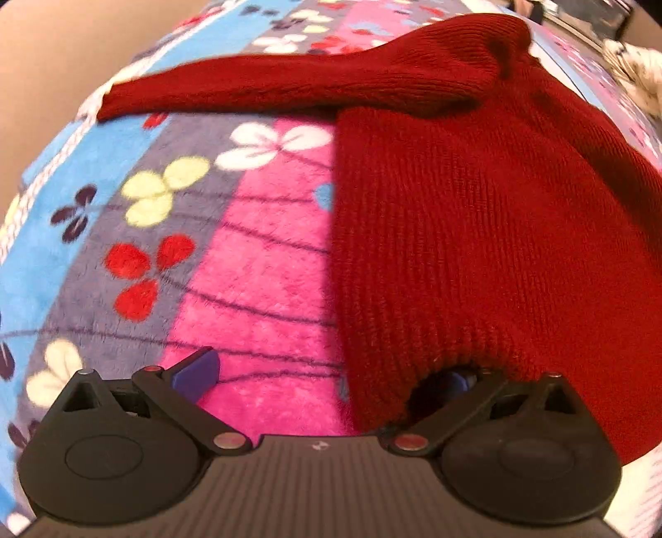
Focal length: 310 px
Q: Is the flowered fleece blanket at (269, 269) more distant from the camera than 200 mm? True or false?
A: false
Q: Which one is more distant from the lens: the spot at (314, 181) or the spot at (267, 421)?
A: the spot at (314, 181)
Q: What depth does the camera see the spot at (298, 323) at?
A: about 155 mm
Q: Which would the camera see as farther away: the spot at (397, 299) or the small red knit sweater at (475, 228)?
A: the small red knit sweater at (475, 228)
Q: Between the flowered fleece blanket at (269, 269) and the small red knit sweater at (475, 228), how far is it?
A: about 125 mm
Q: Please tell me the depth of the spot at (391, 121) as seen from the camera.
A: about 209 mm
